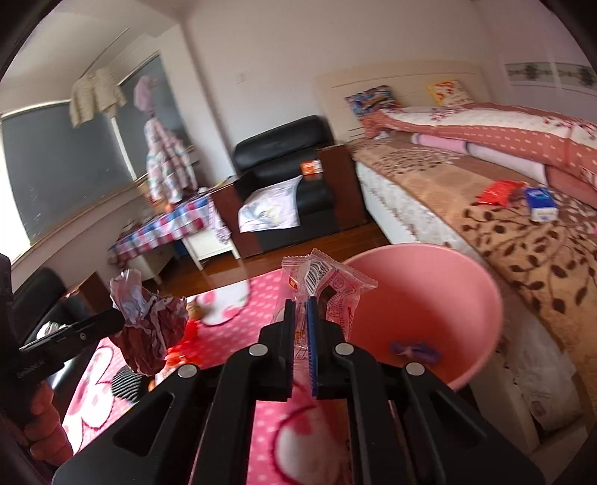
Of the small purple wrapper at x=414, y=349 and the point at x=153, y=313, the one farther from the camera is the small purple wrapper at x=414, y=349.
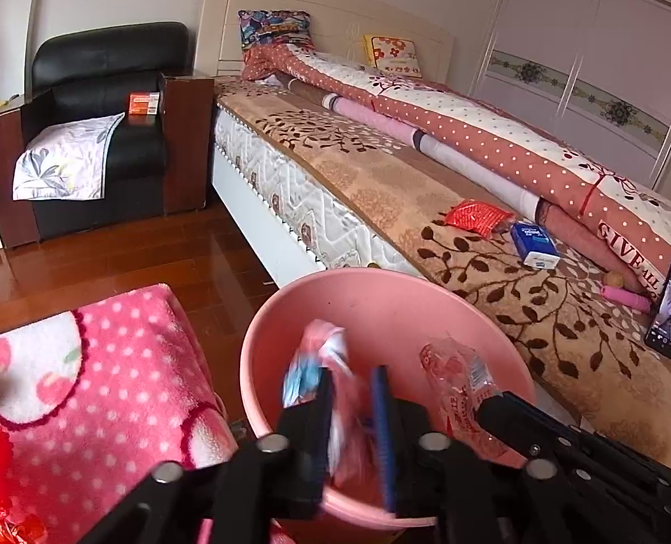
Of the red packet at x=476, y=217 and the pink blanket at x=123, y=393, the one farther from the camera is the red packet.
